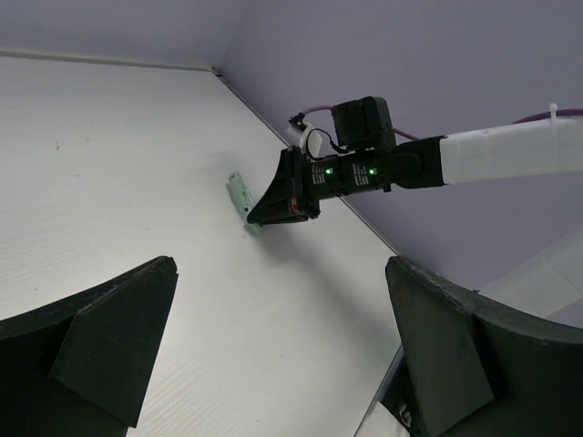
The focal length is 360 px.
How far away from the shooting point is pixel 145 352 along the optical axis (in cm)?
12.1

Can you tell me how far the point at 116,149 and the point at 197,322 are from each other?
279 millimetres

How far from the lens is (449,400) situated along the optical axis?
92mm

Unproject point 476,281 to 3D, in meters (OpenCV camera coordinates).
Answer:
(0.374, 0.119, 0.724)

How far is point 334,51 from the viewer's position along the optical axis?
0.74 m

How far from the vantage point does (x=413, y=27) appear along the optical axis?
0.65 meters

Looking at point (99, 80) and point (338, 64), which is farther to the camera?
point (338, 64)

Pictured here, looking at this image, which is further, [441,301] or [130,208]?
[130,208]

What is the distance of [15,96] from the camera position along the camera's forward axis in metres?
0.46

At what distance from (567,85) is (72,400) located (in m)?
0.73

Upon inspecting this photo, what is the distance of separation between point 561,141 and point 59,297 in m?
0.50

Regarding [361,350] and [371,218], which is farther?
[371,218]

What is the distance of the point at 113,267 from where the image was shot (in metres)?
0.38

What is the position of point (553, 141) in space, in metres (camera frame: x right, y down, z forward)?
(0.255, -0.081, 0.347)

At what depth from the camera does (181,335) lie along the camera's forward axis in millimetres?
373

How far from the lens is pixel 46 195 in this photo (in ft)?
1.29

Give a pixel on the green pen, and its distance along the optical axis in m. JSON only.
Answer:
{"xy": [240, 195], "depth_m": 0.564}

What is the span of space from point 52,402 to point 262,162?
24.97 inches
